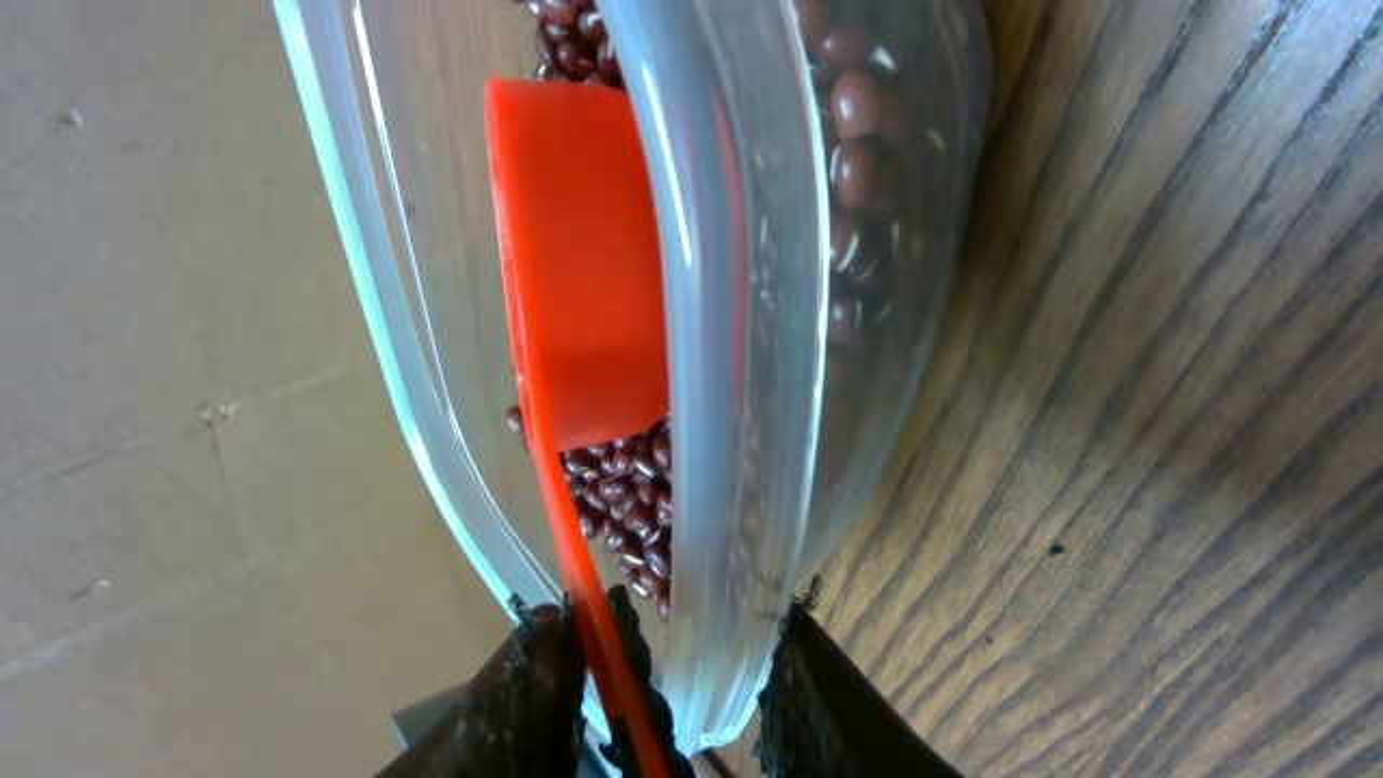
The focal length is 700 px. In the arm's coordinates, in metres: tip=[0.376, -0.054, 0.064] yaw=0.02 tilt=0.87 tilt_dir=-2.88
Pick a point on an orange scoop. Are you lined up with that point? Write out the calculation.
Orange scoop: pixel (569, 176)
Where the gripper would land if it went straight down: (684, 643)
Gap right in the image ≈ -0.044 m
Gap up in the image ≈ 0.049 m
Image right, in the arm's axes = (cos(yaw), sin(yaw)) = (cos(0.02), sin(0.02)) = (1.000, 0.020)
Image up, in the arm's axes = (-sin(yaw), cos(yaw)) = (-0.020, 1.000)
Move = gap right × image right + gap up × image up = -0.044 × (1.000, 0.020) + 0.049 × (-0.020, 1.000) = (-0.045, 0.048) m
New position = tip + move = (0.376, -0.054) + (-0.045, 0.048) = (0.331, -0.006) m
Distance to move = √((-0.045)² + 0.048²) = 0.066 m
Lined up (within 0.02 m)? 0.066 ≥ 0.02, so no
